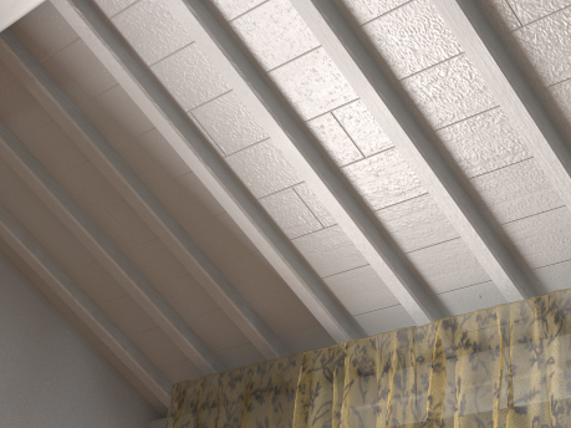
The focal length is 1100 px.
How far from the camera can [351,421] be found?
13.8 m

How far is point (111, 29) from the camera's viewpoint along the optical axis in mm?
3934

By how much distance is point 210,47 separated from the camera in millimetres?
3679

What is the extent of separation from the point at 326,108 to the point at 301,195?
44 cm

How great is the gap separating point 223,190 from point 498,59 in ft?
4.26

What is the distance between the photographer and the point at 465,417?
505 inches

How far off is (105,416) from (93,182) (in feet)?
4.42

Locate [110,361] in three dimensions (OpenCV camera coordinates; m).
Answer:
(-0.85, 0.72, 5.43)

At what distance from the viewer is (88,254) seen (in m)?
4.90

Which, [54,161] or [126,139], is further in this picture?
[54,161]

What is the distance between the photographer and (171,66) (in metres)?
3.92

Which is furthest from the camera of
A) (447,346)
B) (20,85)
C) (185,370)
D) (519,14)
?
(447,346)

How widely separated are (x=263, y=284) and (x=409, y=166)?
3.59ft

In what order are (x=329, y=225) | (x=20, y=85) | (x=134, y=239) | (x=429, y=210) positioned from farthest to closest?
(x=134, y=239), (x=20, y=85), (x=329, y=225), (x=429, y=210)

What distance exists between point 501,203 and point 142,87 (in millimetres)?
1317

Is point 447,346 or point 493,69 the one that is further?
point 447,346

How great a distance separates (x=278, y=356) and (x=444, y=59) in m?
1.75

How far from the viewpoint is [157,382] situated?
5.24m

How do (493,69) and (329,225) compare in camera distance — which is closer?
(493,69)

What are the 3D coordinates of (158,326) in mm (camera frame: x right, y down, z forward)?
(-568, 509, 5024)

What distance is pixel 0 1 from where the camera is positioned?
12.1 feet

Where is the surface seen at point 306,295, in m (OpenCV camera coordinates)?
(0.08, 0.32, 4.28)

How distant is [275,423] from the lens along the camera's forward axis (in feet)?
47.9
